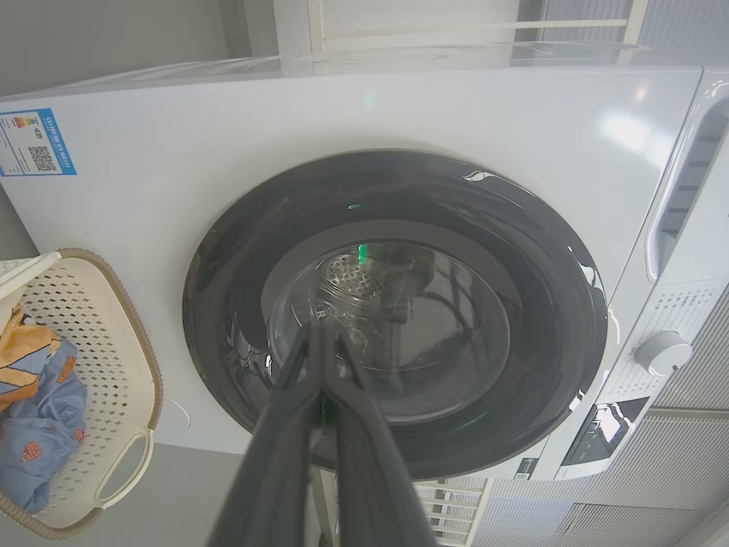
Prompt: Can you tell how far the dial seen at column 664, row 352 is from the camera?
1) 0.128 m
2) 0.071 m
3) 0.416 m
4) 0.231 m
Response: 3)

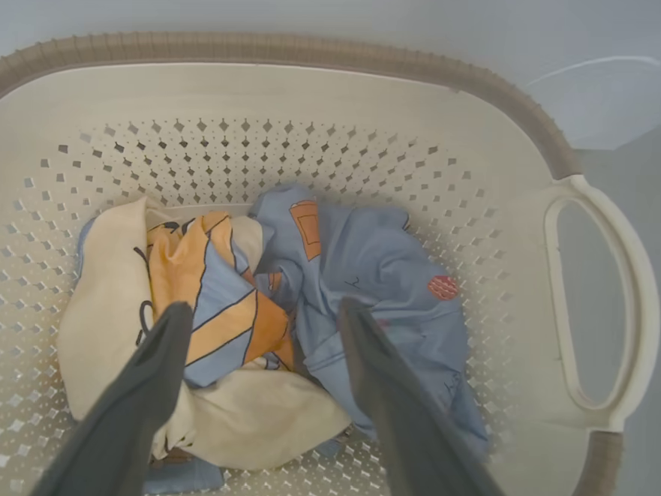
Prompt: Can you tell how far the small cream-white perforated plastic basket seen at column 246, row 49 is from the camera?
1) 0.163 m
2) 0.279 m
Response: 1)

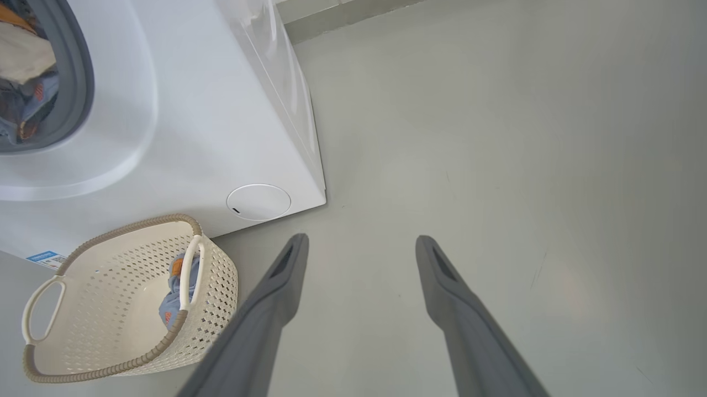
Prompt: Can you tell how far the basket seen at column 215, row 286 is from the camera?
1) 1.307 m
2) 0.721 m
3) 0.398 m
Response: 3)

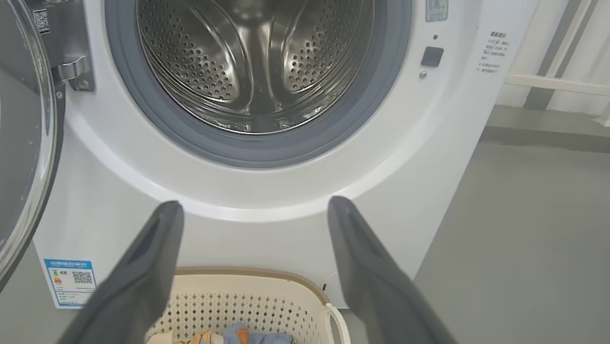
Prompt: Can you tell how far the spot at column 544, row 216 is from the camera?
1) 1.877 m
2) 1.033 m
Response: 2)

